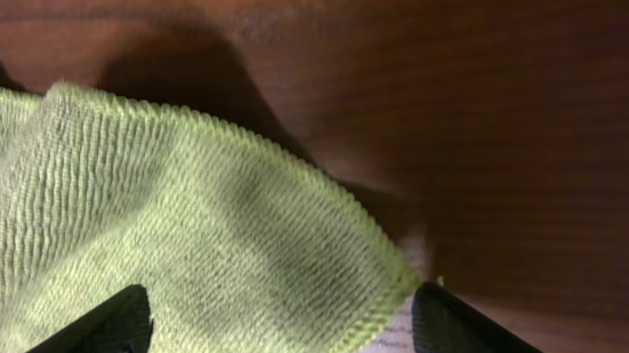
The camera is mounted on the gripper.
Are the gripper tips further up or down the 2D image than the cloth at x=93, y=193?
Down
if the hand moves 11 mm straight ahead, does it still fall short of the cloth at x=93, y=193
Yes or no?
Yes
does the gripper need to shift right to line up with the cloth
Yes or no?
No
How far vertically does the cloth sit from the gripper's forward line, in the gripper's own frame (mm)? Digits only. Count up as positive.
22
